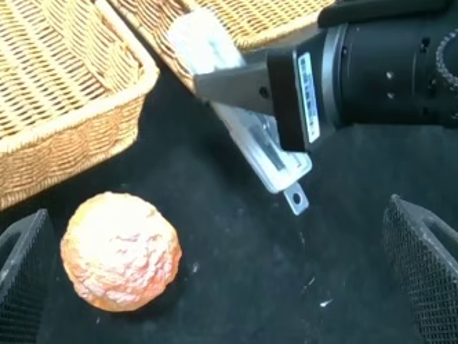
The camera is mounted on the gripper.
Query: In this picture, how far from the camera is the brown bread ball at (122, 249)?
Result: From the lens, the brown bread ball at (122, 249) is about 26 centimetres away.
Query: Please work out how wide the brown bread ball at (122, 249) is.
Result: Side to side, the width of the brown bread ball at (122, 249) is about 7 centimetres.
